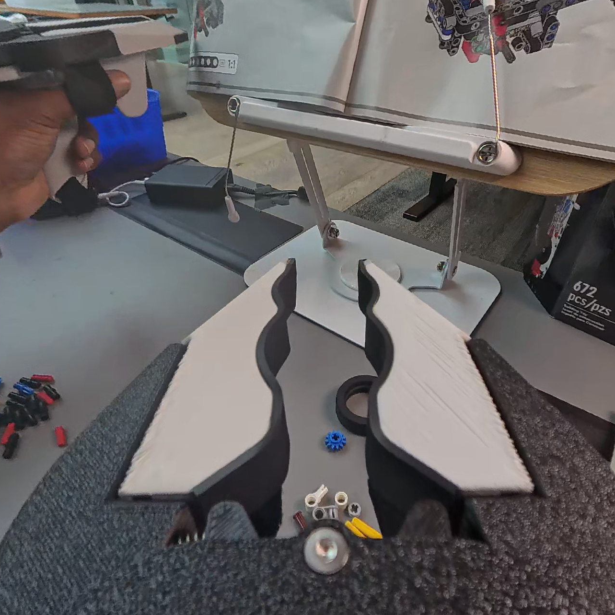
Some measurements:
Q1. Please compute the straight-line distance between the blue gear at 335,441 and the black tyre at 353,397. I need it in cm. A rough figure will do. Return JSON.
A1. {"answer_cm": 4}

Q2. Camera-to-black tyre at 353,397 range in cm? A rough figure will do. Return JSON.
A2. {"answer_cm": 28}

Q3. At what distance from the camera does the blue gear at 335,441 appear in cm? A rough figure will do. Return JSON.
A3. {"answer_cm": 25}

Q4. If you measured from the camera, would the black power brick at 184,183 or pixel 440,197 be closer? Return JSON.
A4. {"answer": "black power brick at 184,183"}

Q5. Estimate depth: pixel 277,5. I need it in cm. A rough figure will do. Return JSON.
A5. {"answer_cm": 26}

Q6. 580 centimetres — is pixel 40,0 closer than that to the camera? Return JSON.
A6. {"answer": true}

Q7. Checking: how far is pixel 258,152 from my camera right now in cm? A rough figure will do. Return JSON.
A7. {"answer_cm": 266}

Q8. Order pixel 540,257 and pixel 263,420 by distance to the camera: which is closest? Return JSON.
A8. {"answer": "pixel 263,420"}

